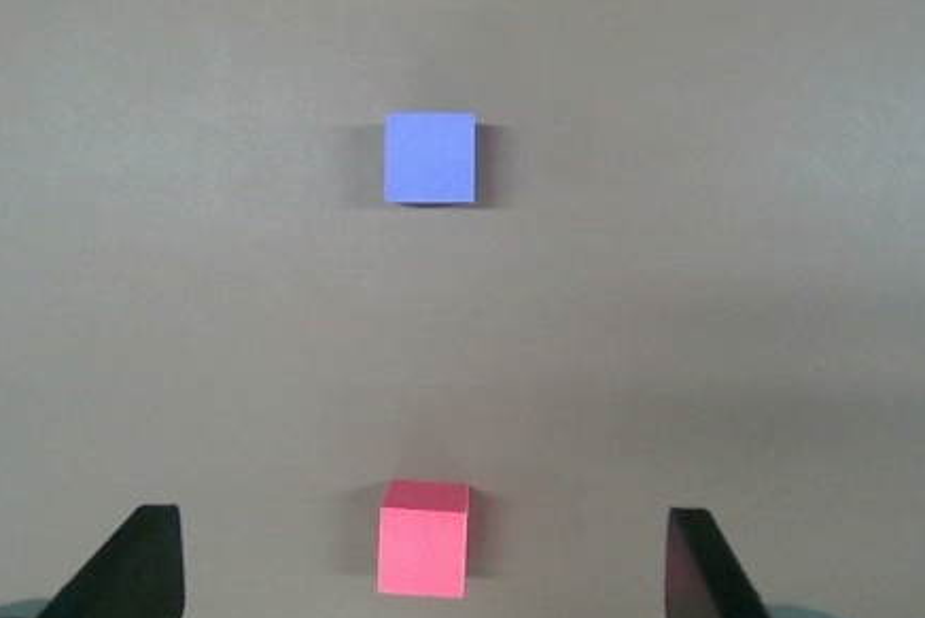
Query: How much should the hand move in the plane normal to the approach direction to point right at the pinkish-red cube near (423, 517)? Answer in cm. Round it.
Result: left by 3, down by 16
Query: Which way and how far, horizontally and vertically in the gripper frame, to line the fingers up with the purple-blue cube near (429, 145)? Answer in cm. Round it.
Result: left by 2, up by 9
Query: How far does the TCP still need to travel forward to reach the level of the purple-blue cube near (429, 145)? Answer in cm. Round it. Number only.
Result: 40
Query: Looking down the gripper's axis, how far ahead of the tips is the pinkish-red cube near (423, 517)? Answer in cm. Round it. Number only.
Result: 39
